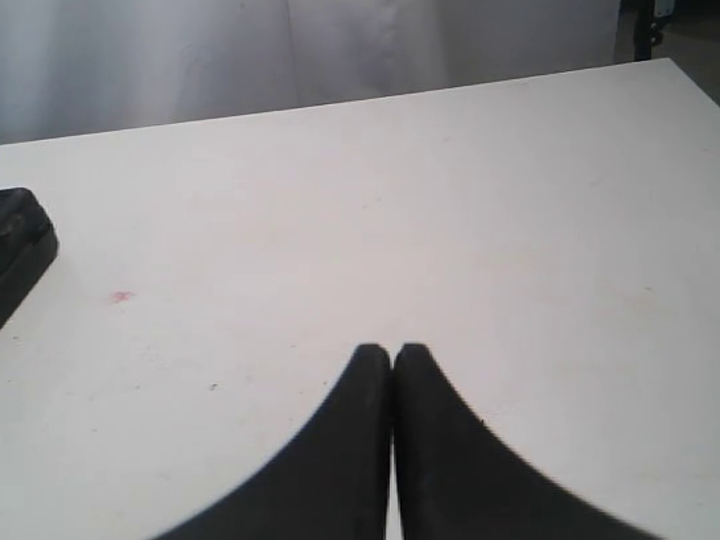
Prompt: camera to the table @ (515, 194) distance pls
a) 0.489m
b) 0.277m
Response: a

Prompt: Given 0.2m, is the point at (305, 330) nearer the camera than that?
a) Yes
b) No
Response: b

